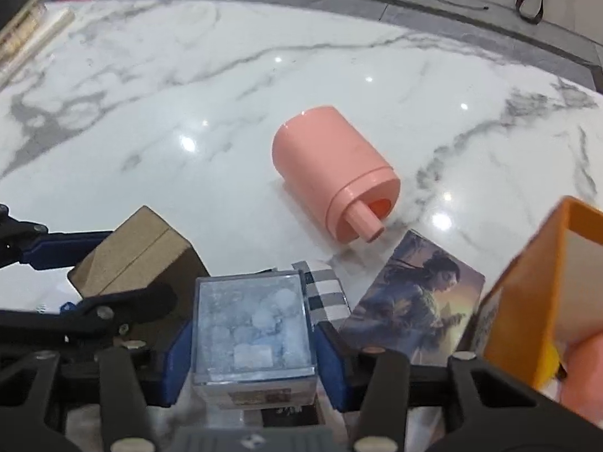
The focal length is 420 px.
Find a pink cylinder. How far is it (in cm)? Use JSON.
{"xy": [334, 174], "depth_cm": 23.0}
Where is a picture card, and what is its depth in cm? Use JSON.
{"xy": [417, 300], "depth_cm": 20.0}
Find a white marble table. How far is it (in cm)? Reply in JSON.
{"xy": [206, 80], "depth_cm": 37.6}
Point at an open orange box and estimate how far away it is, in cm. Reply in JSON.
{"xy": [533, 300], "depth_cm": 12.6}
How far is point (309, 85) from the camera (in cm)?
35.4
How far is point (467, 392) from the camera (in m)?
0.07
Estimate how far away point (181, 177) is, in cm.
31.2
